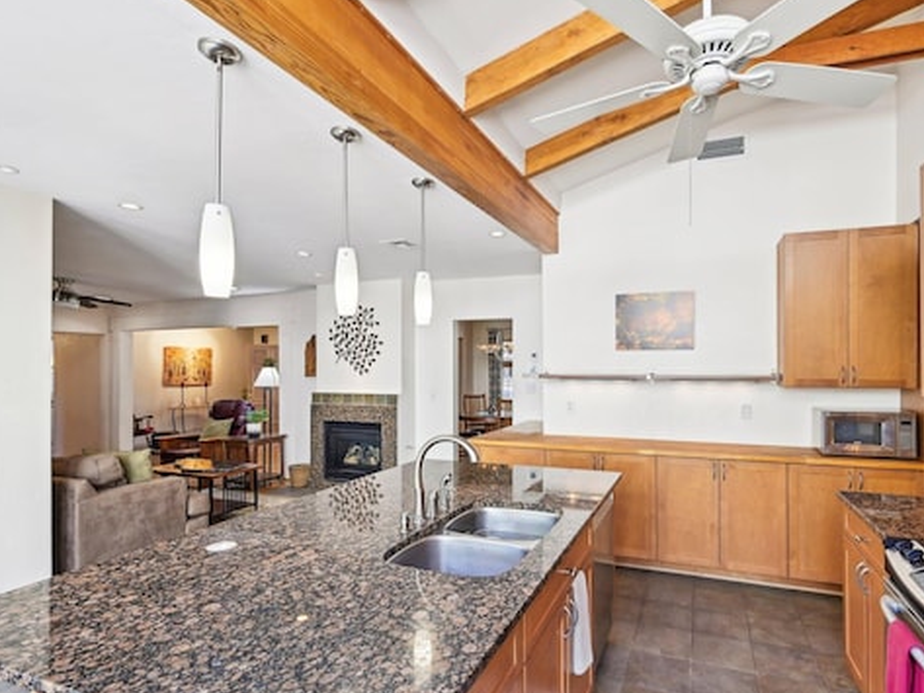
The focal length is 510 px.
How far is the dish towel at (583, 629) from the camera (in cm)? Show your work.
Edges: (582, 571), (582, 675)
Physical span ≈ 38.8 cm
Span in pixels = 675 − 571 = 104 px
Distance = focal length × physical span ÷ span in pixels = 510 × 38.8 ÷ 104 = 190.3 cm
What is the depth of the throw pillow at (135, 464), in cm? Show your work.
Edges: (121, 465), (152, 461)
Physical span ≈ 24.5 cm
Span in pixels = √((152 − 121)² + (465 − 461)²) = 31 px
Distance = focal length × physical span ÷ span in pixels = 510 × 24.5 ÷ 31 = 403.1 cm
